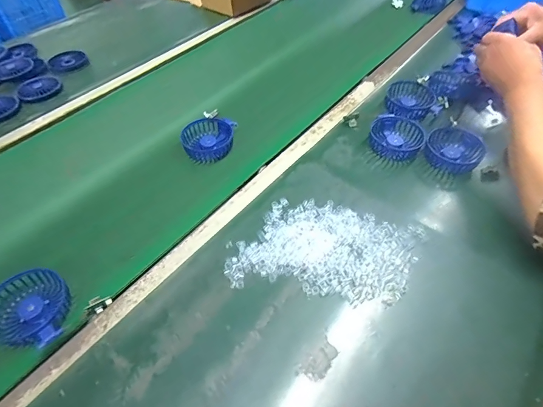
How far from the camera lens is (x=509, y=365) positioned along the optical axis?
1.261 feet

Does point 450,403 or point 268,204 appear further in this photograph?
point 268,204

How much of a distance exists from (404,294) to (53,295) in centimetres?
43.6

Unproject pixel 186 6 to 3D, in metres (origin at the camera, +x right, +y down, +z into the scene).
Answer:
(-0.244, -0.567, 1.008)

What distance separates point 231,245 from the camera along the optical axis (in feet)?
1.56

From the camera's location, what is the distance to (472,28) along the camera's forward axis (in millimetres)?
837

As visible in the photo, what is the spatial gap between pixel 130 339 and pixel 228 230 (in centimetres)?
18.0

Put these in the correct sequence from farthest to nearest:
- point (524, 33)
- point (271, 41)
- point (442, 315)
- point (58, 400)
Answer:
point (271, 41)
point (524, 33)
point (442, 315)
point (58, 400)

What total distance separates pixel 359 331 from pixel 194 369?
0.19 m

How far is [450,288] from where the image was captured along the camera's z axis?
44.6 cm

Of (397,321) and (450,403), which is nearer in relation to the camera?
(450,403)

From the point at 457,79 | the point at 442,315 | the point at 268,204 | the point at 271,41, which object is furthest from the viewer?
the point at 271,41

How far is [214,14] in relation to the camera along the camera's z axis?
0.97 m

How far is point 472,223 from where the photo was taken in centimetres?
51.0

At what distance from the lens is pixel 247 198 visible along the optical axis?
52.7cm

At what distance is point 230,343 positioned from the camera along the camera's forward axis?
1.307 feet

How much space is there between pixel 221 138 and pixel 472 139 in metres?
0.42

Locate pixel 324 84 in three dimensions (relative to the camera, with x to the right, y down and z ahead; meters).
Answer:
(0.165, -0.372, 1.098)

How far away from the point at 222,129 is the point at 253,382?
41.6 centimetres

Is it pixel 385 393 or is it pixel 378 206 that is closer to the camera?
pixel 385 393

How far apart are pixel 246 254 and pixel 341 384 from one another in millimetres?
187

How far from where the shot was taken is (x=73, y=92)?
0.78 meters

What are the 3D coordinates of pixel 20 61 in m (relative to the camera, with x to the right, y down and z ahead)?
(-0.546, -0.309, 0.762)
